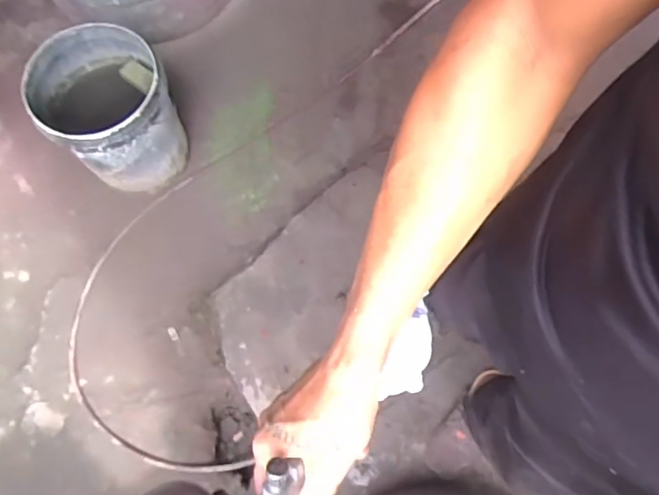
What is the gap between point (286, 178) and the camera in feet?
4.93

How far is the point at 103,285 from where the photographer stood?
1378 millimetres

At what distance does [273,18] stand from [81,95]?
0.63 meters

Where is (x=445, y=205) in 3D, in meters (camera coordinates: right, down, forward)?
(0.073, -0.027, 0.338)

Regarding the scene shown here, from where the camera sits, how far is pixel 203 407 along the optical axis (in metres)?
1.34

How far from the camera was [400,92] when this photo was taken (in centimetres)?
162.6

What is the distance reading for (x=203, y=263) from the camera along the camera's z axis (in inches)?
55.92

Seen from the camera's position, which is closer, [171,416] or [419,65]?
[171,416]

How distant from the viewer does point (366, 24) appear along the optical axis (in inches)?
68.79

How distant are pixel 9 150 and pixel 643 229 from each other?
1.71m

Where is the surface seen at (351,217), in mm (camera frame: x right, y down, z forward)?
(58, -79, 1405)

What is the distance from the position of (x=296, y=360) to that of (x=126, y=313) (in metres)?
0.46

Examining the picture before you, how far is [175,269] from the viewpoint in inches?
55.34

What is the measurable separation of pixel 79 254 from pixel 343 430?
4.182 feet

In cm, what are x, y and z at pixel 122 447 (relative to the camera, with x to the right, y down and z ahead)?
(-49.4, 47.7, 128.5)

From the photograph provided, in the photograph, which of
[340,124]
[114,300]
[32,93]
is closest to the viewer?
[32,93]

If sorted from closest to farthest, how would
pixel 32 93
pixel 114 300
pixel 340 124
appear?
pixel 32 93
pixel 114 300
pixel 340 124

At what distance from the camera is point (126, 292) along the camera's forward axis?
1.39 m

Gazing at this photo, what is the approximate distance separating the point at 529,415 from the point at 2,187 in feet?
4.77

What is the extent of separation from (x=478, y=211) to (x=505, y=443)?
20.41 inches

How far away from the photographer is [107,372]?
4.428 ft

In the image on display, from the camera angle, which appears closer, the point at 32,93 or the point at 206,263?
the point at 32,93
